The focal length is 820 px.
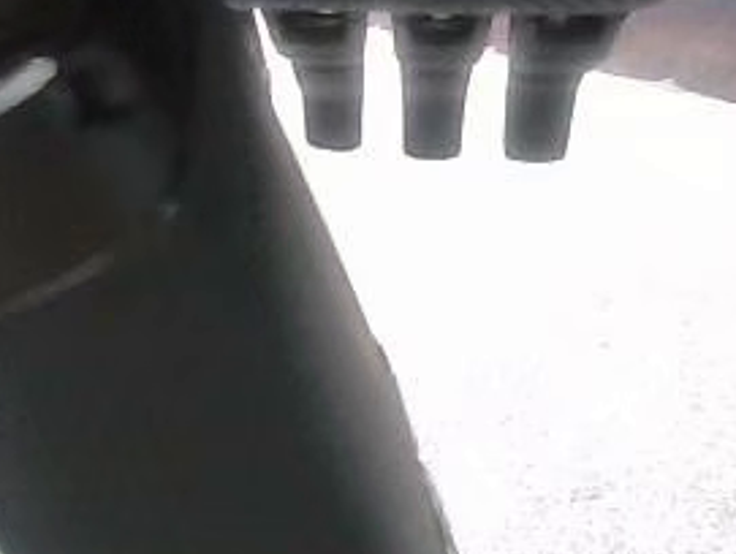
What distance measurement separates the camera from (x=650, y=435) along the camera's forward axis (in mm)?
572

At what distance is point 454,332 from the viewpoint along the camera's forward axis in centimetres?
73.8

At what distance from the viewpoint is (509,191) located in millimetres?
845

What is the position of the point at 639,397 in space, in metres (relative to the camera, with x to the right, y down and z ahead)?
(0.197, 0.085, 0.595)

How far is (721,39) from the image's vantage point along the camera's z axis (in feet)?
2.743

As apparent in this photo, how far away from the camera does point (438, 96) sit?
5.35 inches

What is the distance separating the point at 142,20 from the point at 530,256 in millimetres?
728

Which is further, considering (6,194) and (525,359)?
(525,359)

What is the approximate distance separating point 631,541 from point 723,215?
0.980 ft

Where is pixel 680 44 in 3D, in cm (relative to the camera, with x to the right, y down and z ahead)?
(34.0, -25.6, 85.9)

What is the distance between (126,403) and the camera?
6.0cm

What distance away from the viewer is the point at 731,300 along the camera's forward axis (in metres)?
0.616

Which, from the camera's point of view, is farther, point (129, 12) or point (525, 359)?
point (525, 359)

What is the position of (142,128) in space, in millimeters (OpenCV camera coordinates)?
(-15, -10, 54)

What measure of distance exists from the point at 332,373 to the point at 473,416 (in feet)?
1.988

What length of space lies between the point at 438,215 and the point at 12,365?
82.6 centimetres

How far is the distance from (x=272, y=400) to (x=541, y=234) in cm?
73.1

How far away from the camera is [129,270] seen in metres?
0.056

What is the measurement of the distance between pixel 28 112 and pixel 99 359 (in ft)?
0.060

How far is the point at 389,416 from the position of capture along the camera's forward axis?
0.252 feet
